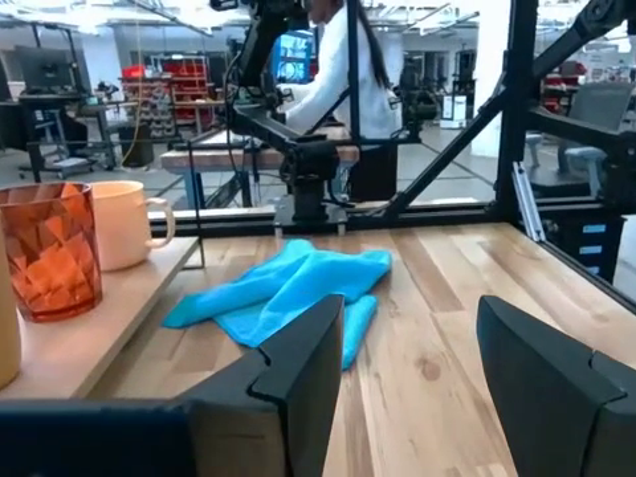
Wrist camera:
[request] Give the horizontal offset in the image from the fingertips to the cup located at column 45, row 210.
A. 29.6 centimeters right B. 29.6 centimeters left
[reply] B
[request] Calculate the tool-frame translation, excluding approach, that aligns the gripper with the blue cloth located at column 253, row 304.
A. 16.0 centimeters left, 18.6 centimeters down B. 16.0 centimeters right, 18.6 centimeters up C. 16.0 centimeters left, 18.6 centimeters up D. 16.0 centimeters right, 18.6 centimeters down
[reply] A
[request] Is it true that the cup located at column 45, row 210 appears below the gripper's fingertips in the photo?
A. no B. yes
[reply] A
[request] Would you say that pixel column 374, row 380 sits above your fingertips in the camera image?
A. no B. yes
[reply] A
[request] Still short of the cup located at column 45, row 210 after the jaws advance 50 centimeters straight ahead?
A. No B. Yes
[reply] A
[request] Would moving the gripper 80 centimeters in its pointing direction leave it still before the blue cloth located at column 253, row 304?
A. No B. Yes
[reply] A
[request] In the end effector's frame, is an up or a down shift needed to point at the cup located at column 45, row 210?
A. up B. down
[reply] B
